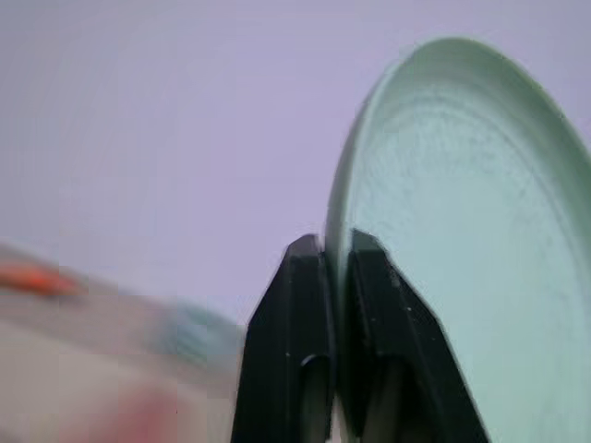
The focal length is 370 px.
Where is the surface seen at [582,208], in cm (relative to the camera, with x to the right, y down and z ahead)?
(15.5, -0.7, 19.1)

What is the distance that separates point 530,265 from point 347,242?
0.468 ft

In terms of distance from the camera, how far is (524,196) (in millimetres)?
180

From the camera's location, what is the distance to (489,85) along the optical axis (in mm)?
160

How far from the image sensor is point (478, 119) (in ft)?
0.533

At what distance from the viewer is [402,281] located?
71 millimetres

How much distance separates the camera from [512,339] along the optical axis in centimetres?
15.7

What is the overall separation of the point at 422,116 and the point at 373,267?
0.298 ft

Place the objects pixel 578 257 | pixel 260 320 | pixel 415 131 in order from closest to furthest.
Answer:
pixel 260 320
pixel 415 131
pixel 578 257

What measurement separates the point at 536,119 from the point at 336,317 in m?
0.170

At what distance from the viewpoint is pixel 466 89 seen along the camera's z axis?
154mm

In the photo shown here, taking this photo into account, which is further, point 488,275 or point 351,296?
point 488,275

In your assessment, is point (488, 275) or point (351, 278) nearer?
point (351, 278)

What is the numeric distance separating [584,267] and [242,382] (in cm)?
20.9

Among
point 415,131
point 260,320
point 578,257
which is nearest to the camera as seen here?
point 260,320

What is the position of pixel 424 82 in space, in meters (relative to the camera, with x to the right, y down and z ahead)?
(0.050, -0.052, 0.137)

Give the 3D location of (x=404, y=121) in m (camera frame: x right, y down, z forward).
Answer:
(0.042, -0.037, 0.135)

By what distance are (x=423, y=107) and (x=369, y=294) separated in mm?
99

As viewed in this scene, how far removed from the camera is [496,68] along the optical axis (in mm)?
156

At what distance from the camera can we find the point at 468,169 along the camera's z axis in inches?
6.22

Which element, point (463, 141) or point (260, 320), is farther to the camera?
point (463, 141)

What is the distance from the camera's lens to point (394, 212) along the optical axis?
131 millimetres

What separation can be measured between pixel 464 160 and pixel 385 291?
113mm
